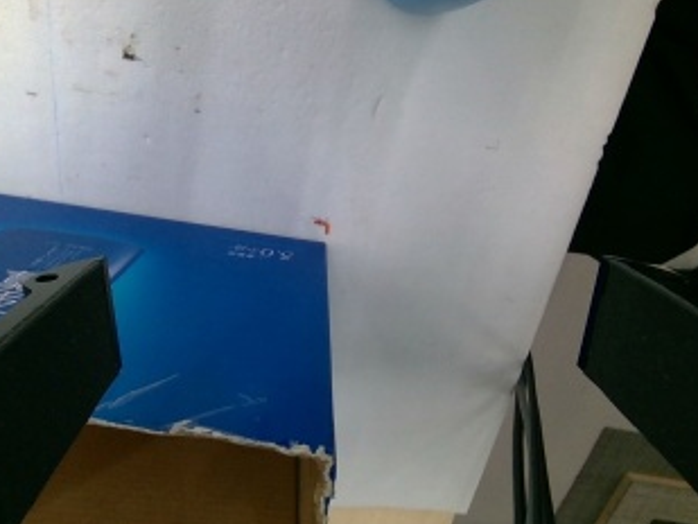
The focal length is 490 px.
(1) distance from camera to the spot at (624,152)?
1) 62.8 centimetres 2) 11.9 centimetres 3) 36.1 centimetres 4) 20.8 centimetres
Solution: 3
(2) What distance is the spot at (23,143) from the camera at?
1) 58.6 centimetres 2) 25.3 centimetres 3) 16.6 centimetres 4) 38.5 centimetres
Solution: 2
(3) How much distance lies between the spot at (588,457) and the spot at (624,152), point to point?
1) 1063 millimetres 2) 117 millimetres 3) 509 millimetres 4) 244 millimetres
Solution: 1
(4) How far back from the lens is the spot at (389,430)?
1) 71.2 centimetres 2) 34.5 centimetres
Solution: 2
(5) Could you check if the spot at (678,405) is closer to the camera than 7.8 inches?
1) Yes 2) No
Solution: 1
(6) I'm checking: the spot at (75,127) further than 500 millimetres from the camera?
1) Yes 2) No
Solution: 2
